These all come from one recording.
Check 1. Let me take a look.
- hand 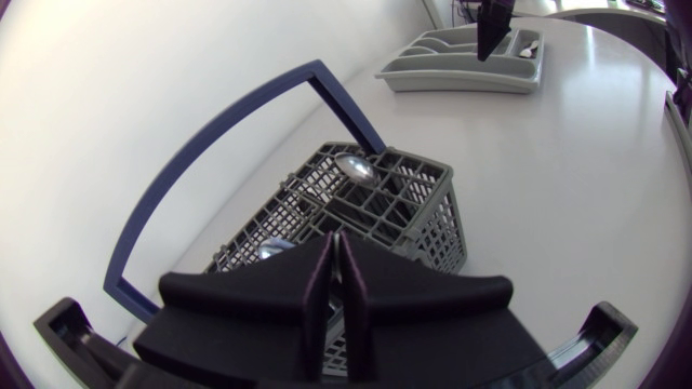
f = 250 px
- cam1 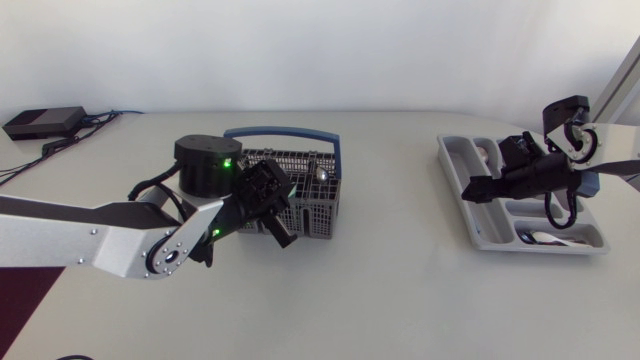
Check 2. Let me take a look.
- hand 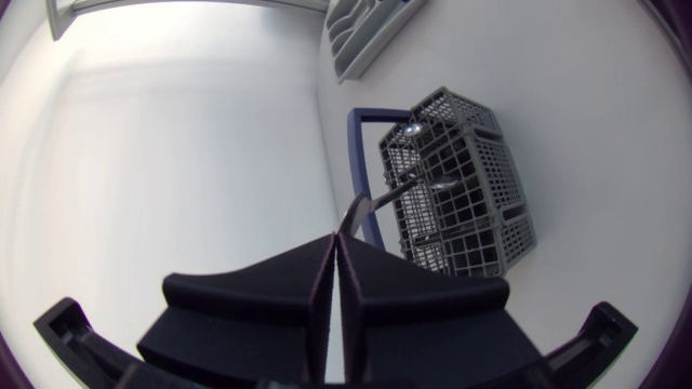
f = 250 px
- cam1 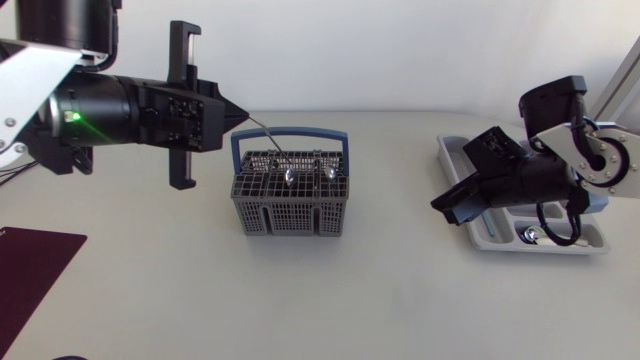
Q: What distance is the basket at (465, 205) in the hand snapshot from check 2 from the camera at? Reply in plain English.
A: 231 millimetres.
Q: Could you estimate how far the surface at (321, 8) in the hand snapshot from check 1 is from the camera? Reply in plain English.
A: Its depth is about 696 millimetres.
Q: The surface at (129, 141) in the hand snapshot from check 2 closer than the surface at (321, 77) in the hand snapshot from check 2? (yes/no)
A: Yes
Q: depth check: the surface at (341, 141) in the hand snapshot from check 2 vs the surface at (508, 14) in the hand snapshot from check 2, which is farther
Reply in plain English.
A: The surface at (341, 141) in the hand snapshot from check 2, by depth.
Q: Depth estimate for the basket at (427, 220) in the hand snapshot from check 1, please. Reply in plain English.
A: About 136 millimetres.
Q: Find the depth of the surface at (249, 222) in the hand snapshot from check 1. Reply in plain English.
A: The depth is 209 millimetres.
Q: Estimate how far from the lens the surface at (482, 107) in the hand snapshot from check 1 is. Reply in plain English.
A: The surface at (482, 107) in the hand snapshot from check 1 sits about 338 millimetres away.
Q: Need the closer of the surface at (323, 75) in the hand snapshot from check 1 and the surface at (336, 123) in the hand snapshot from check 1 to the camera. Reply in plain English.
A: The surface at (323, 75) in the hand snapshot from check 1 is in front.
